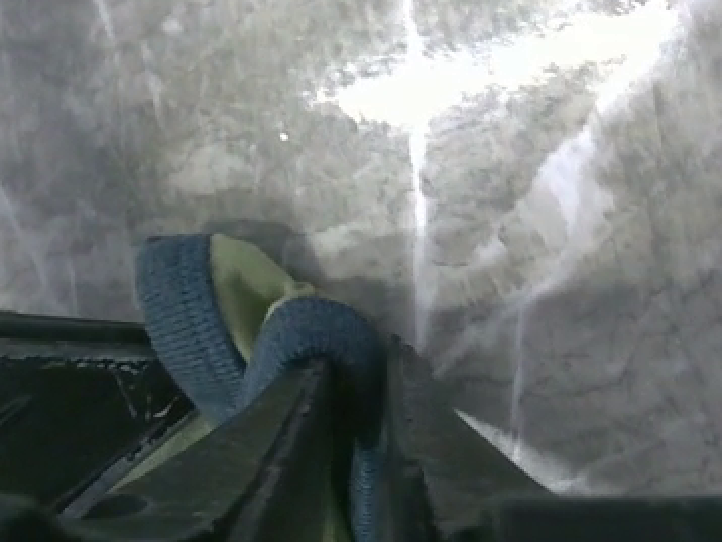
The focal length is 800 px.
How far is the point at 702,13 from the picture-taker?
105 mm

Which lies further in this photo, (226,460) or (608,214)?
(608,214)

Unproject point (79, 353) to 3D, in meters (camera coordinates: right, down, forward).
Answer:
(-0.055, 0.016, 0.156)

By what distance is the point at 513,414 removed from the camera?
141mm

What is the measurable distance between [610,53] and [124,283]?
0.415 ft

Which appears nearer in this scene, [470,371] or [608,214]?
[608,214]

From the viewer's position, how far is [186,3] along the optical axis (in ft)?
0.508

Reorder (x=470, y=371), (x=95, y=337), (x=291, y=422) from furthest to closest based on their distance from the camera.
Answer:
(x=95, y=337) → (x=470, y=371) → (x=291, y=422)

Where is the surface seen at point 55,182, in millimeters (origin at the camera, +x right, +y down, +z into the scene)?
(-74, -22, 195)

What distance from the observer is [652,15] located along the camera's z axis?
0.109m

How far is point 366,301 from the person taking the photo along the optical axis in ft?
0.499

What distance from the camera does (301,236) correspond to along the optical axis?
15.6cm

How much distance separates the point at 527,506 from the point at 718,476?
10.4 centimetres

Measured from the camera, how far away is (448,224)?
0.137 metres

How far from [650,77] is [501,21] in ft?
0.081

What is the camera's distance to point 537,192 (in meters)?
0.126

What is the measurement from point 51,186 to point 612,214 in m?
0.138

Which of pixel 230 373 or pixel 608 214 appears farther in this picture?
pixel 230 373

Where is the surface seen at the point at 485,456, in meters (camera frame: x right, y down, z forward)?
(0.014, 0.021, 0.091)

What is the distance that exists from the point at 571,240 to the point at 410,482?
56mm

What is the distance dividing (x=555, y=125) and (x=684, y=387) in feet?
0.149

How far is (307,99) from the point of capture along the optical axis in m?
0.146

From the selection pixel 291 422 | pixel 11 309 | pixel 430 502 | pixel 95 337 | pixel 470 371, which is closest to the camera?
pixel 430 502
